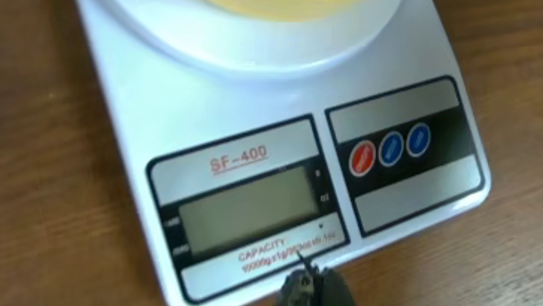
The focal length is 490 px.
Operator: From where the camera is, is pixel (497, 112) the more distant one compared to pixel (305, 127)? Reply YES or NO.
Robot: YES.
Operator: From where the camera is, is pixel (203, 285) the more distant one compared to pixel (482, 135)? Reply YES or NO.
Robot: NO.
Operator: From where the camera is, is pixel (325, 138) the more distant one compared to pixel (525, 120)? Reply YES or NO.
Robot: NO.
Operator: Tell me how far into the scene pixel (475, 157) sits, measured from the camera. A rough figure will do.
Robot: 218 millimetres.
